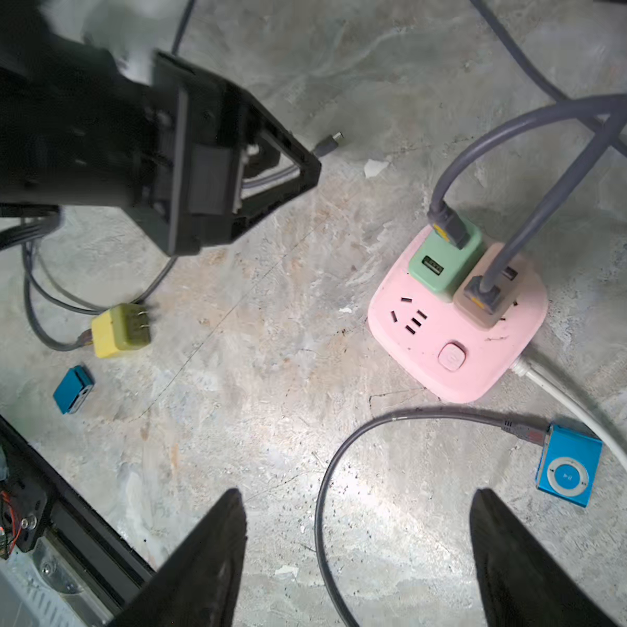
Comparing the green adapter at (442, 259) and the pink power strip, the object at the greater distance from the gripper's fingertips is the pink power strip.
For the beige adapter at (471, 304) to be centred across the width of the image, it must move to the left.
